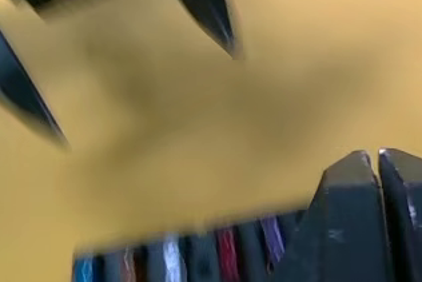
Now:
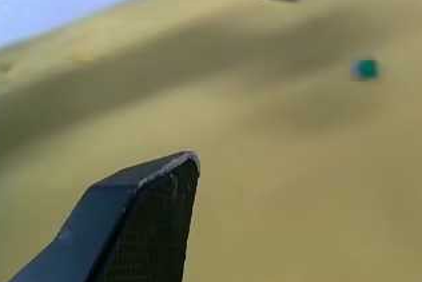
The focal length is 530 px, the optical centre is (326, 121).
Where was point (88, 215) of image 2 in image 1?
on the gripper
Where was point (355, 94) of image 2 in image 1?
out of view
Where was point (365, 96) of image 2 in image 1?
out of view
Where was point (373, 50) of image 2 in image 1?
out of view
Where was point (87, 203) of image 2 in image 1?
on the gripper
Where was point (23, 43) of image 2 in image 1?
out of view
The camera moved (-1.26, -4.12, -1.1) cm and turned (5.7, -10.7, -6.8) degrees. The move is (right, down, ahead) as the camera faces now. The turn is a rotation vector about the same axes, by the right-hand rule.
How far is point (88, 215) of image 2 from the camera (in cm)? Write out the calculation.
Match in image 1: it moves with the camera, so can't triangulate
Depth ≈ 6.9 cm
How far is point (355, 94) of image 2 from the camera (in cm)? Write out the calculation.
Match in image 1: out of view, so can't triangulate
Depth ≈ 35.0 cm
